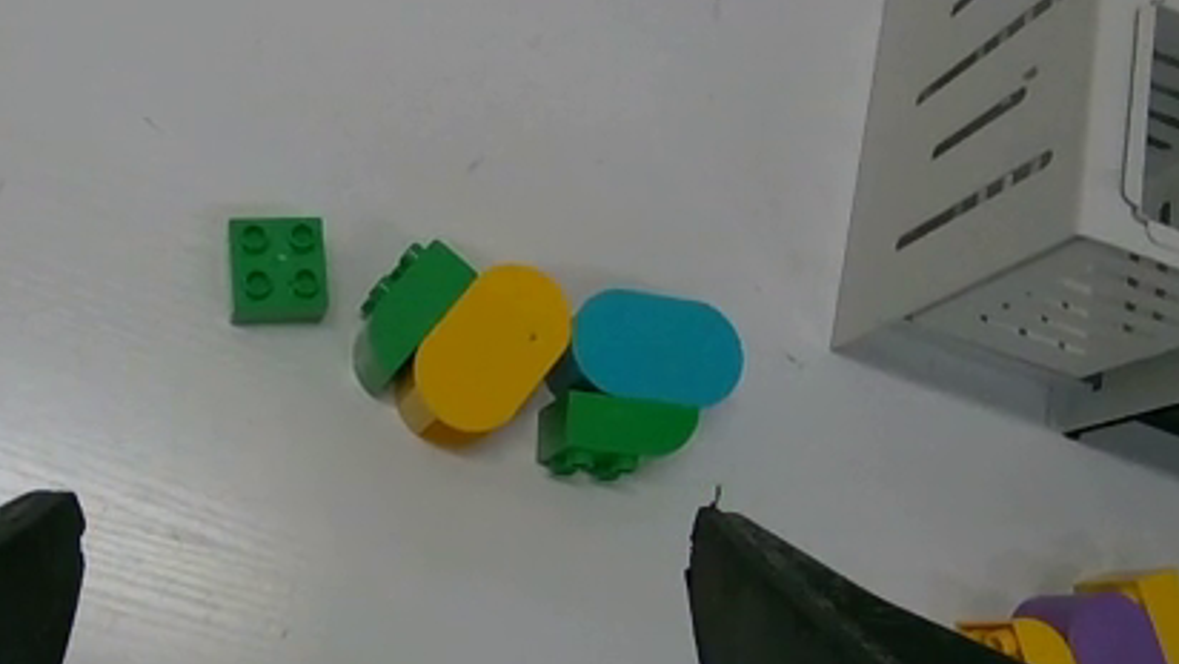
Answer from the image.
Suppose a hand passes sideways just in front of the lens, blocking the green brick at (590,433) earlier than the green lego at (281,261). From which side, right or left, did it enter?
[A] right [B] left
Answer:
A
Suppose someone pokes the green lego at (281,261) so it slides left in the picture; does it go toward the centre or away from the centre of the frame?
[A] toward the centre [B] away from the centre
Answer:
B
